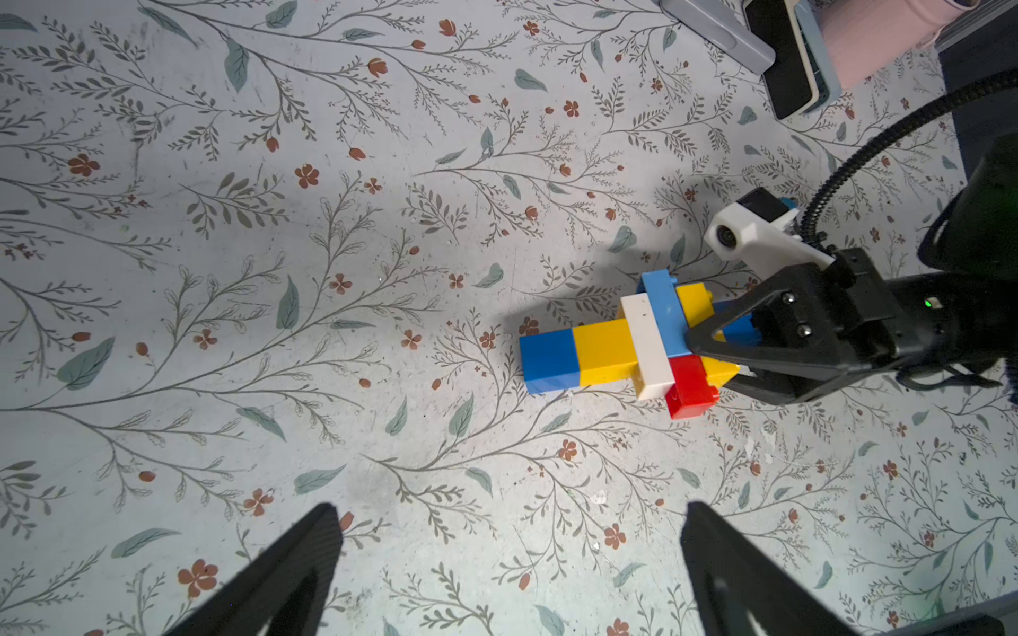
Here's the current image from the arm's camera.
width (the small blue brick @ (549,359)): 0.039m
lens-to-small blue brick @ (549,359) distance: 0.247m
